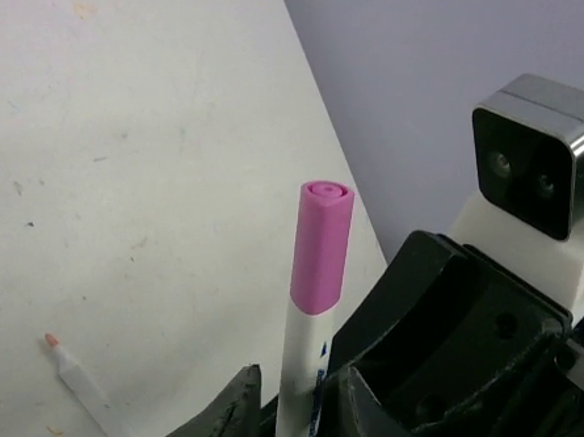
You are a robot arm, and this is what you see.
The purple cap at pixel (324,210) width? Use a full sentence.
For the purple cap at pixel (324,210), the width is 1.1 cm.
